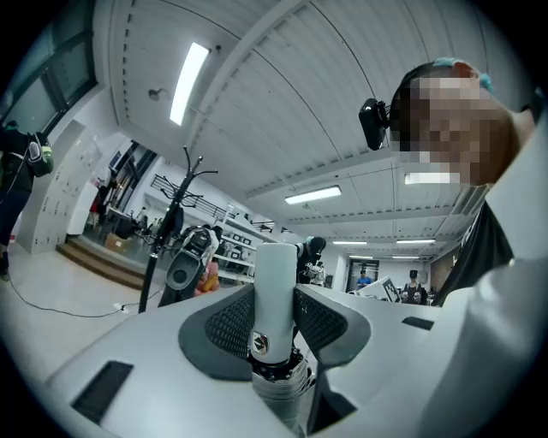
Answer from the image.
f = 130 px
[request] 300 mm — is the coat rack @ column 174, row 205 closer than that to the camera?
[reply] no
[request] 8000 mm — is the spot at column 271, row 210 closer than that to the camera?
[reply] yes
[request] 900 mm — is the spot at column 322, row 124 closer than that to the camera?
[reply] no
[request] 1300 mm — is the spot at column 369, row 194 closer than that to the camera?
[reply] no
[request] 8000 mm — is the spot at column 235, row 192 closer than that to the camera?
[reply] yes
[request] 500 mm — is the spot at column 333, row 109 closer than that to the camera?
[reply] no
